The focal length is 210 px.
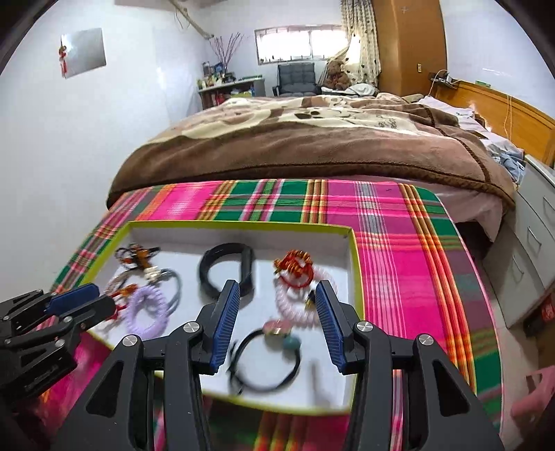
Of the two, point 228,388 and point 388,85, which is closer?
point 228,388

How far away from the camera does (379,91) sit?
1960mm

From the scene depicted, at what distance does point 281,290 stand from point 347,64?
9.315ft

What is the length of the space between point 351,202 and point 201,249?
0.20m

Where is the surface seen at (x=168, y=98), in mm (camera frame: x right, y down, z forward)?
(-1080, -1352, 1626)

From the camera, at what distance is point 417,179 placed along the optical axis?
1.669 feet

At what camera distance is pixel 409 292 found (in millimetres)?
161

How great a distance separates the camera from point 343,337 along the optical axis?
0.233ft

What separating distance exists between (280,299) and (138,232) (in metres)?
0.21

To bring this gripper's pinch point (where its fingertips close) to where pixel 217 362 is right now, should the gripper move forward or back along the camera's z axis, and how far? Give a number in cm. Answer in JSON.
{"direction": "back", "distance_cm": 6.2}

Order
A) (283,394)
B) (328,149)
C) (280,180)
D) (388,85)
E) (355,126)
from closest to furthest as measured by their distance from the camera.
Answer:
1. (283,394)
2. (280,180)
3. (328,149)
4. (355,126)
5. (388,85)

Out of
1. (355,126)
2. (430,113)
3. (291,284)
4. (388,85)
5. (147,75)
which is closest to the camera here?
(291,284)

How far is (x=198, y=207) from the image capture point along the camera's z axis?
0.30 m

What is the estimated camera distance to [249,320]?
0.16 metres

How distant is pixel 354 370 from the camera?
64mm

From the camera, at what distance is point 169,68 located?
4.941 ft

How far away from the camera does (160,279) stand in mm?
204

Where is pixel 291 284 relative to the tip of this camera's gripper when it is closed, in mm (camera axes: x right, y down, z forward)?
(12, 6, 44)

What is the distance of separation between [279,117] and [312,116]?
144 millimetres

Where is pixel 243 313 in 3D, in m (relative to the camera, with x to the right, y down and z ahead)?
(-0.027, 0.068, 0.169)

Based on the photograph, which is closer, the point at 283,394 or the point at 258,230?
the point at 283,394

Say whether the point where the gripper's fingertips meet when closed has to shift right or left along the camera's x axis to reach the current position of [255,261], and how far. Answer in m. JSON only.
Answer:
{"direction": "left", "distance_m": 0.021}

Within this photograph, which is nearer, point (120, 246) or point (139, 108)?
point (120, 246)

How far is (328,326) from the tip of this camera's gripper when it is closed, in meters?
0.05

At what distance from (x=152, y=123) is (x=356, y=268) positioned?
2073 millimetres

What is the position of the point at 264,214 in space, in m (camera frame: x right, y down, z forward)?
(-0.014, -0.023, 0.269)

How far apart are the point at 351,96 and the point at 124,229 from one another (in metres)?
2.52
